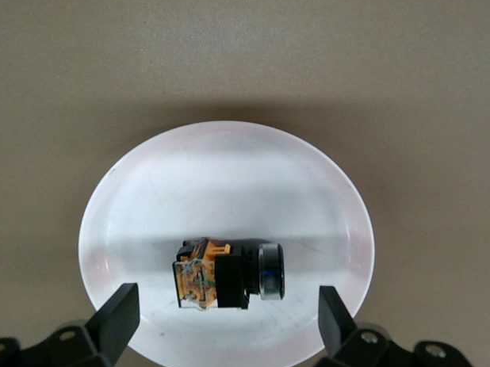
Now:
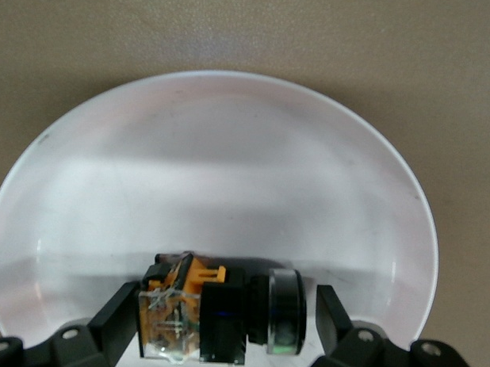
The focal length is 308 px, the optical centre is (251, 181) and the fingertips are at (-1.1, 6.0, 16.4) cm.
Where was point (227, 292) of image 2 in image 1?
[232, 259]
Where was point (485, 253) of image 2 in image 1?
[416, 221]
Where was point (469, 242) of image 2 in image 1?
[403, 214]
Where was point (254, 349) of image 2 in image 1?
[253, 297]
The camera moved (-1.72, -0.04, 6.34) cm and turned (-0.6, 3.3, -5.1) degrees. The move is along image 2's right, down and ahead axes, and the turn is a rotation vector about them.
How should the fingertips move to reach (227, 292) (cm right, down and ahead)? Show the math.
In image 1: (232, 259)
Lens distortion: small
Without the rotation = (232, 259) rotated by (0.6, -3.3, 5.1) degrees = (207, 253)
Parallax in y = 253 − 292 = -39 px
Pixels from centre = 253 − 181 = 72 px
Depth = (focal length × move down − pixels from centre × move ahead) ÷ parallax = (308 × (-0.04) − 72 × 6.34) ÷ (-39) = (-12.32 − 456.48) ÷ (-39) = -468.8 ÷ (-39) = 12.0 cm
Right of the camera = (x − centre x) × depth ÷ focal length = (227 − 251) × 12.0 ÷ 308 = -0.9 cm
Down from the camera = (y − centre y) × depth ÷ focal length = (292 − 181) × 12.0 ÷ 308 = 4.3 cm
Offset = (right, down, depth) − fingertips = (-0.9, 4.3, 12.0) − (-1.1, 6.0, 16.4) = (0.2, -1.7, -4.4) cm
Between the fingers? no
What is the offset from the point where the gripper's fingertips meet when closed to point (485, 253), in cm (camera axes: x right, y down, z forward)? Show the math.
In image 1: (416, 221)
Lens distortion: small
Without the rotation = (416, 221) rotated by (0.6, -3.3, 5.1) degrees = (390, 230)
Parallax in x = 390 − 485 = -95 px
Pixels from centre = 390 − 251 = 139 px
Depth = (focal length × move right − pixels from centre × move ahead) ÷ parallax = (308 × (-1.72) − 139 × 6.34) ÷ (-95) = (-529.76 − 881.26) ÷ (-95) = -1411.02 ÷ (-95) = 14.9 cm
Right of the camera ≈ 11.5 cm
Down from the camera ≈ 3.5 cm
Offset = (right, down, depth) − fingertips = (11.5, 3.5, 14.9) − (-1.1, 6.0, 16.4) = (12.6, -2.5, -1.5) cm
Between the fingers? no
